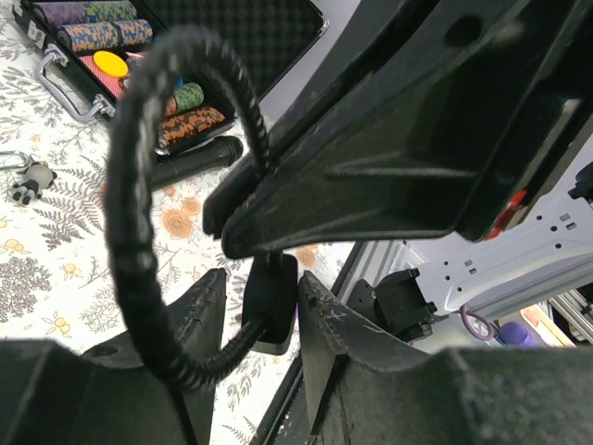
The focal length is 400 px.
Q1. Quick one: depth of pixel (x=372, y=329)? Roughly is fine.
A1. 4 inches

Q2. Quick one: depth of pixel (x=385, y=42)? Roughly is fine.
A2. 4 inches

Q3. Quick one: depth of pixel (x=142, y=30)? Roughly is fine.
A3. 25 inches

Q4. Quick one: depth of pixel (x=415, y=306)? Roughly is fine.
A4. 20 inches

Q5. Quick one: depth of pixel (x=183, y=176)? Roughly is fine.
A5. 22 inches

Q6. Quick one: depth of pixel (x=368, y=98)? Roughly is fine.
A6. 4 inches

